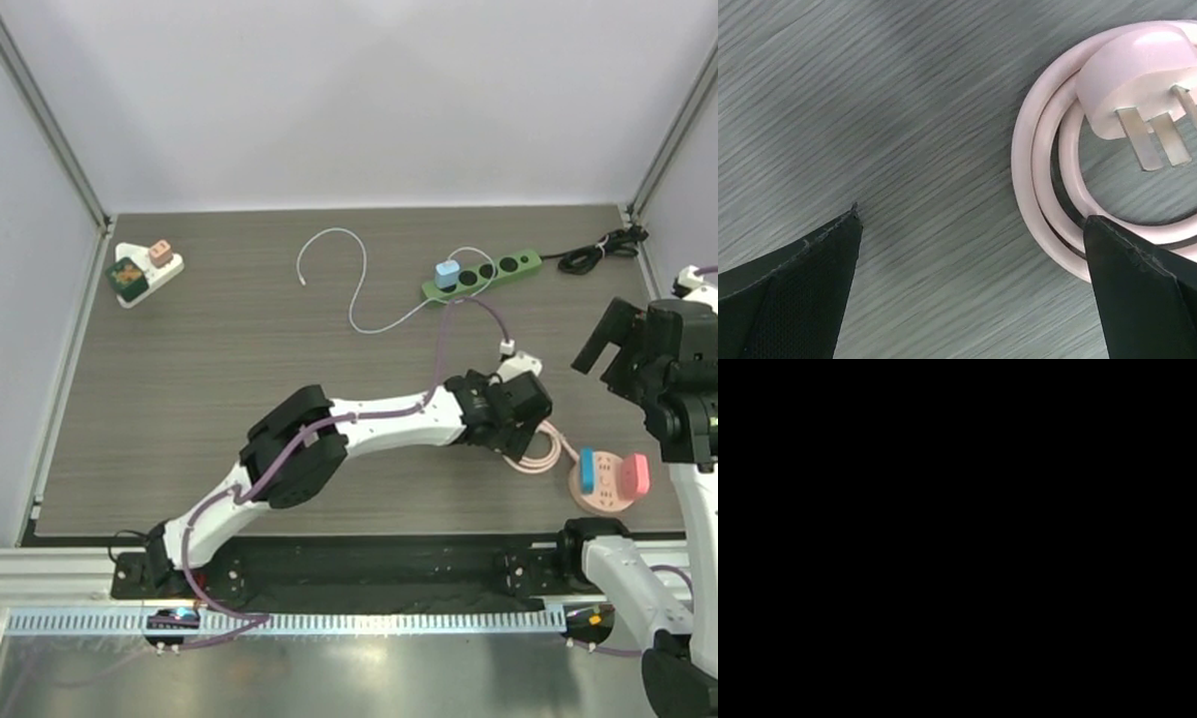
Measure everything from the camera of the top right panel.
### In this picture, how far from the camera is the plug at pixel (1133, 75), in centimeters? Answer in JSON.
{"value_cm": 10.7}

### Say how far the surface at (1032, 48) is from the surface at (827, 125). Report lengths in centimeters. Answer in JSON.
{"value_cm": 7.6}

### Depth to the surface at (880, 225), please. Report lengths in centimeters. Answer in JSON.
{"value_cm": 15.5}

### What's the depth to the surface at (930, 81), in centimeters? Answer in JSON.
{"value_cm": 14.0}

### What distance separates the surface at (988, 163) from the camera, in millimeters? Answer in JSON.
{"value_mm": 148}

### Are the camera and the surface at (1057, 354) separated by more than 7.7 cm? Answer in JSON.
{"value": true}

